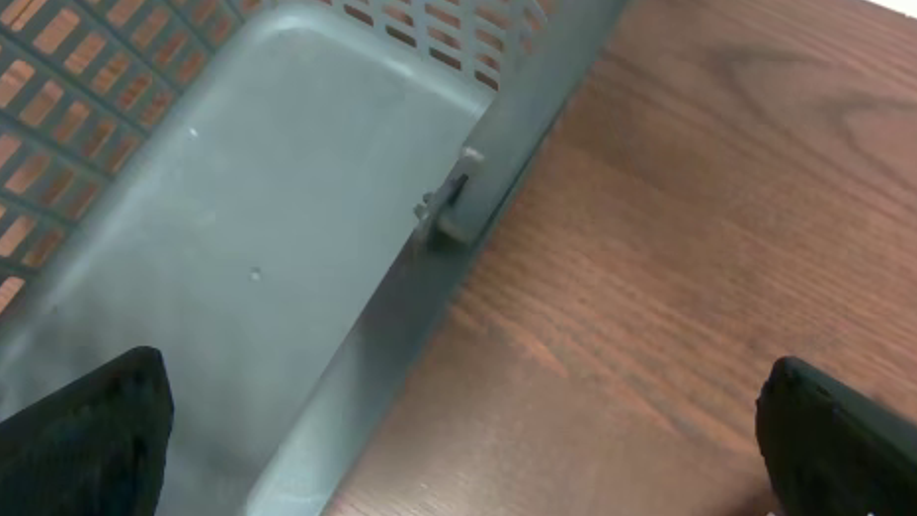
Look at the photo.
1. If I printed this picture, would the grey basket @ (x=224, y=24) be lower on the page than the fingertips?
No
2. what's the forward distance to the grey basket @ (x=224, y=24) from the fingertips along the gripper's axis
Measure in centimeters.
Approximately 37.4 cm
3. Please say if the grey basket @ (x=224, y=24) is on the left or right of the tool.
Left
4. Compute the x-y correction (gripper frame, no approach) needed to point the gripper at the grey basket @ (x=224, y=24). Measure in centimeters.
Left by 17.5 cm / down by 3.7 cm
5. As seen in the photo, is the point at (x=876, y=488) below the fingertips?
Yes
